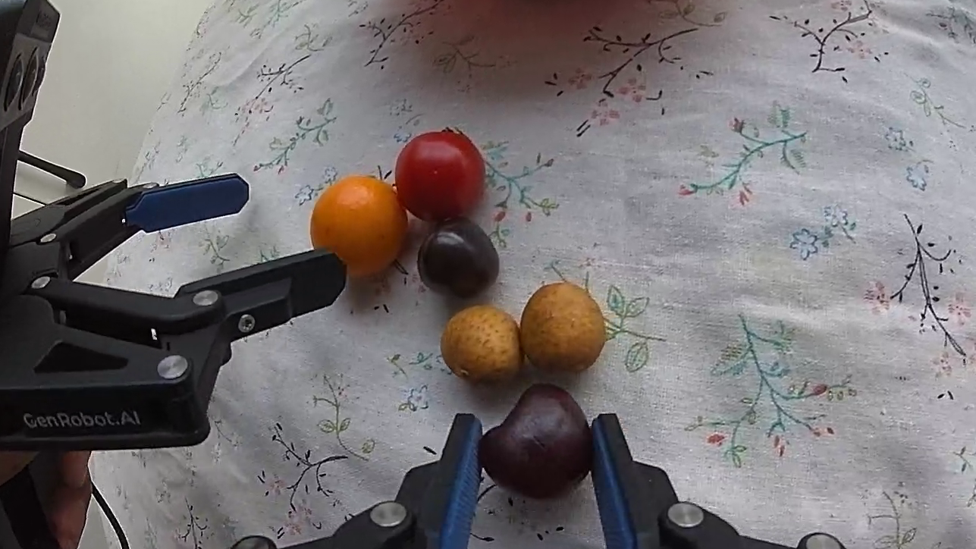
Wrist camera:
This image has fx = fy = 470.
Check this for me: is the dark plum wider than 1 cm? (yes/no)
yes

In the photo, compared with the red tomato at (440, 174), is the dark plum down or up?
down

